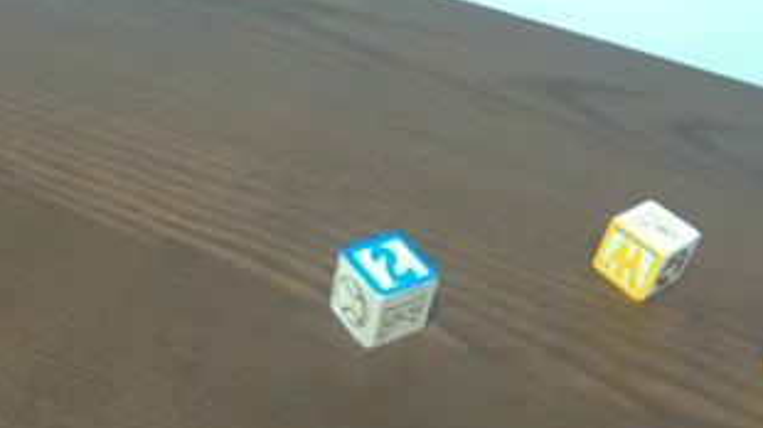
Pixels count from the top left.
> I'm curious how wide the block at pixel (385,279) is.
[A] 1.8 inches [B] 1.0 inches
[A]
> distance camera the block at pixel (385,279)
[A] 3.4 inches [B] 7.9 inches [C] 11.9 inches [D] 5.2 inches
[C]
